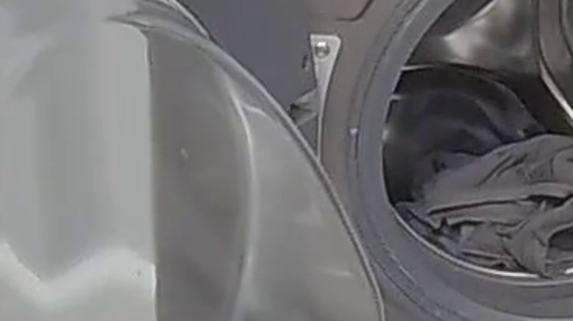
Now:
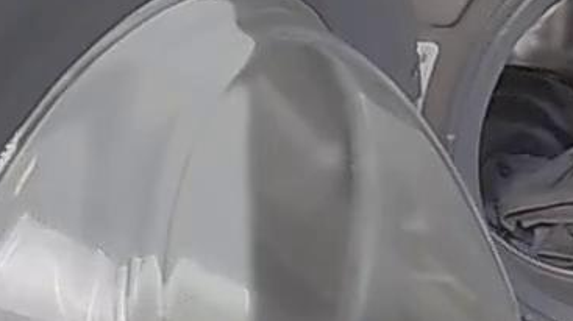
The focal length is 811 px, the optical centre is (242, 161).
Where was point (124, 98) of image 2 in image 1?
out of view
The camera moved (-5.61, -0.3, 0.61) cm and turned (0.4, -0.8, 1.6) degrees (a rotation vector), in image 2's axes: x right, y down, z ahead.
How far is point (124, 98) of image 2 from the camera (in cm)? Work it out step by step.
Same point in image 1: out of view, so can't triangulate
Depth by eye ~ 23.4 cm
